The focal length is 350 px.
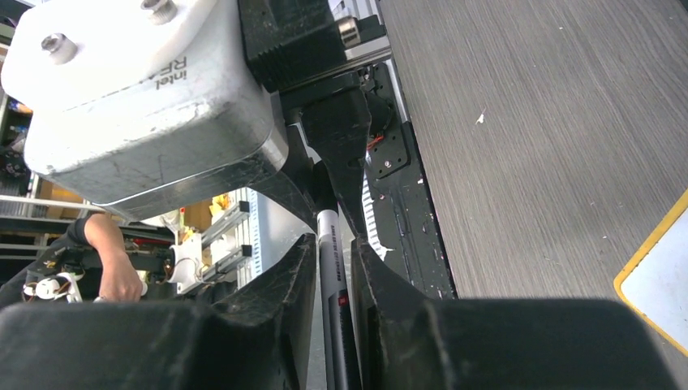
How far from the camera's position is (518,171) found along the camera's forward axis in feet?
1.344

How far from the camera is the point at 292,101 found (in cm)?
11.2

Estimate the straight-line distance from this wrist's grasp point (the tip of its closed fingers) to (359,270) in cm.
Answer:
4.4

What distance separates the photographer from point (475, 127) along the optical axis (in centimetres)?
46.0

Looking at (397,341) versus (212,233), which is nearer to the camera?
(397,341)

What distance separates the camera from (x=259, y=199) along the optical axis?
2.836ft

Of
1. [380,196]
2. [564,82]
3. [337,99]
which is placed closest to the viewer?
[337,99]

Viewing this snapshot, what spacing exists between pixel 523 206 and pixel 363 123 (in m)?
0.348

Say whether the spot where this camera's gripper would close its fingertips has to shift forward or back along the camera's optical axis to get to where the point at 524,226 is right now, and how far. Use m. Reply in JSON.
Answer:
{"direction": "forward", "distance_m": 0.247}

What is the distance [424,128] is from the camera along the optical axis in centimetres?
52.3

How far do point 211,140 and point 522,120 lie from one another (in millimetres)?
435

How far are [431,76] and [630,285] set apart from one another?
36.4 centimetres

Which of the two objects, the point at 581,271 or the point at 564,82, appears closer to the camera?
the point at 581,271

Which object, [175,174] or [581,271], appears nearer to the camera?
[175,174]

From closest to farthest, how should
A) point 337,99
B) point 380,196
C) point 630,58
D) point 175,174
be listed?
point 175,174 < point 337,99 < point 630,58 < point 380,196

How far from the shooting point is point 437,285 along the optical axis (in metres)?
0.468

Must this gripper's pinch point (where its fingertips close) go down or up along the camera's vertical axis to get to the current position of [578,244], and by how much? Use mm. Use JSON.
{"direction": "down", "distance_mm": 28}

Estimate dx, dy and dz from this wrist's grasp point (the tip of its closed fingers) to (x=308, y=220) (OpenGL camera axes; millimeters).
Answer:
(-13, 7, -32)

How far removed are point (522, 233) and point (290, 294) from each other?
0.383 m

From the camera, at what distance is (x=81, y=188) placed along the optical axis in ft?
0.211

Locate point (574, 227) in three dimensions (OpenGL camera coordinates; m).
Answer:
(0.242, -0.029, -0.359)

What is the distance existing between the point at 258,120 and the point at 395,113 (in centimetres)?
52.2

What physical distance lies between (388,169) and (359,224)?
374 millimetres

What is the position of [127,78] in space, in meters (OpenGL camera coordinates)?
(-0.037, 0.021, -0.060)

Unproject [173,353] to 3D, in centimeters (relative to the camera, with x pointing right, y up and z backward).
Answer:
(-1.5, -1.4, -3.2)

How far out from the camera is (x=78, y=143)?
0.058 meters

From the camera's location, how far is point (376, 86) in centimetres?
59.8
